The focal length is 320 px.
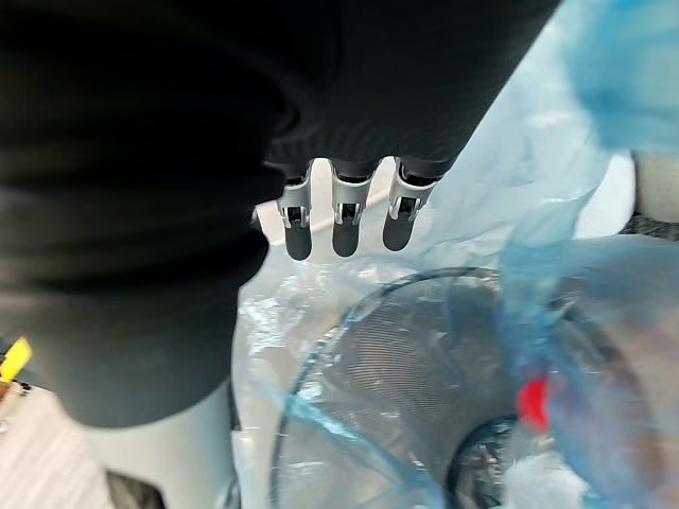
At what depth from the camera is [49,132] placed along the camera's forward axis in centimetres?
3.9

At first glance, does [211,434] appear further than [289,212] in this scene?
No

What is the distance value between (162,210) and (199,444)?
5.3 centimetres

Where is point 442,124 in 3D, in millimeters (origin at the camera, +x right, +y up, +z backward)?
(25, 32, -71)

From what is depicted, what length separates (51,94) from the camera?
0.121 feet

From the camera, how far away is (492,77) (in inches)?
2.44

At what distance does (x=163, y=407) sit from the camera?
64 millimetres

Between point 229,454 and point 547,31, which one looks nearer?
point 229,454

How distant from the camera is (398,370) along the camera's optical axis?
0.832ft

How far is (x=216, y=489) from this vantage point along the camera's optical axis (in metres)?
0.08

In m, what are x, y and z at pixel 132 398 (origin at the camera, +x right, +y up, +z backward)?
(-0.038, -0.025, -0.061)

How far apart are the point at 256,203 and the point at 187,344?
0.03 metres

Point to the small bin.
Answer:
(370, 371)

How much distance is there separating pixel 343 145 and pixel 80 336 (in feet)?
0.21

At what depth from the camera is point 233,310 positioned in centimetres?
6.9

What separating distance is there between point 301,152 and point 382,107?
0.02 m

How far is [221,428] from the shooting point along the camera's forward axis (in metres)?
0.07

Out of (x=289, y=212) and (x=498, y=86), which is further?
(x=289, y=212)
